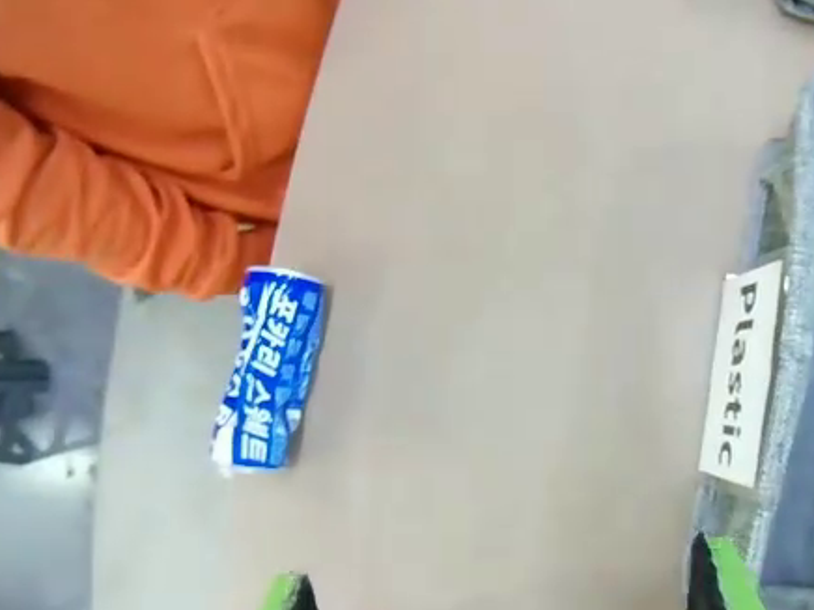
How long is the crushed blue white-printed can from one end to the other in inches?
It's 4.9 inches long.
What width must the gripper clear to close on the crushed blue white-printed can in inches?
I'd estimate 1.9 inches.
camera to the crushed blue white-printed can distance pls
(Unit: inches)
Looks like 15.7 inches.
